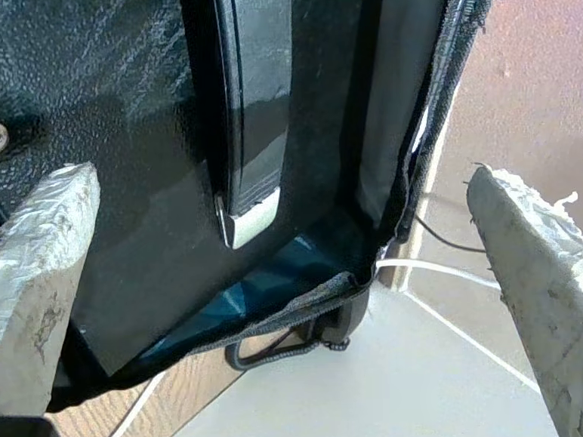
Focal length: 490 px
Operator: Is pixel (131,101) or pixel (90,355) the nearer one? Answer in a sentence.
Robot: Of pixel (131,101) and pixel (90,355), the lower depth value goes to pixel (131,101).
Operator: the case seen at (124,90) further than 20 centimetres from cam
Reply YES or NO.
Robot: NO
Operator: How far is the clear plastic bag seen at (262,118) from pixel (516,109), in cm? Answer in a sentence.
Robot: This image doesn't seem to have a clear plastic bag in it.
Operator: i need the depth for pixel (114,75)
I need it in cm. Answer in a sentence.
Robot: The distance between the lens and pixel (114,75) is 12.9 centimetres.
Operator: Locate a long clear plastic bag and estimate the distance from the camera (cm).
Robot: I don't see a long clear plastic bag.
